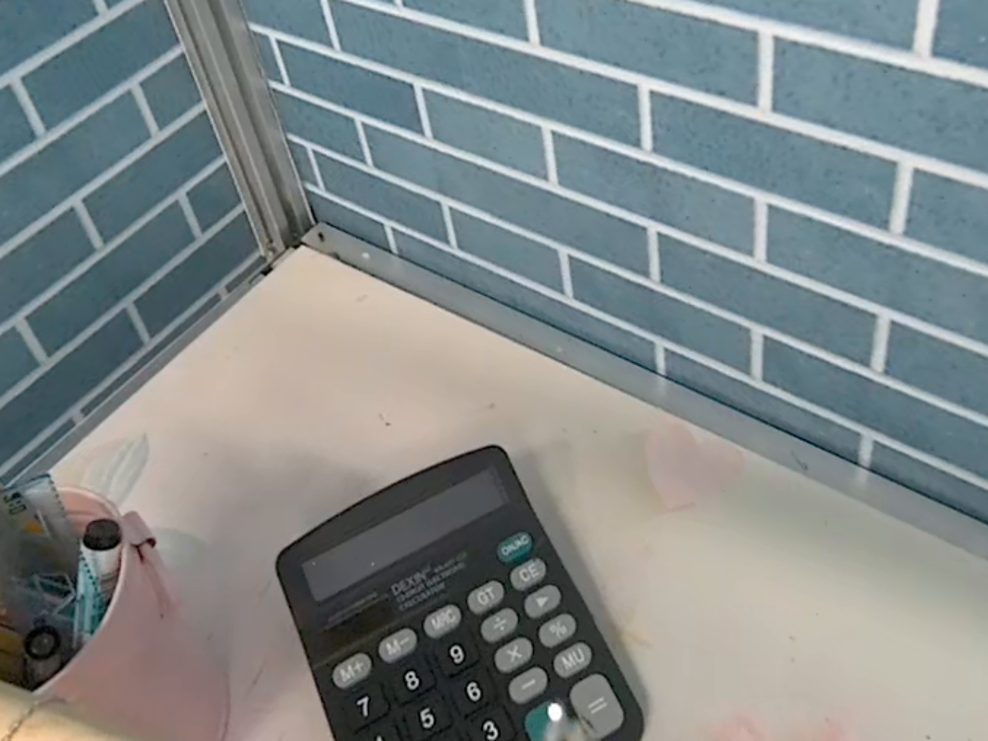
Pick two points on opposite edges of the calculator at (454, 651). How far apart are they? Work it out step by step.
True size ≈ 12.1 cm
Edges: (328, 716), (581, 586)
Size in the image = √((581 - 328)² + (716 - 586)²) = 284 px
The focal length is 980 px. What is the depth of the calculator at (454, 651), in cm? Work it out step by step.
Depth = focal length · true size / size in the image = 980 · 12.1 / 284 = 41.8 cm
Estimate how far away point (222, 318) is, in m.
0.634
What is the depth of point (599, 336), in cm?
59.9
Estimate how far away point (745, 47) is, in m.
0.413
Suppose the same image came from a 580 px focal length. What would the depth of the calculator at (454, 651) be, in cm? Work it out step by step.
Depth = focal length · true size / size in the image = 580 · 12.1 / 284 = 24.7 cm
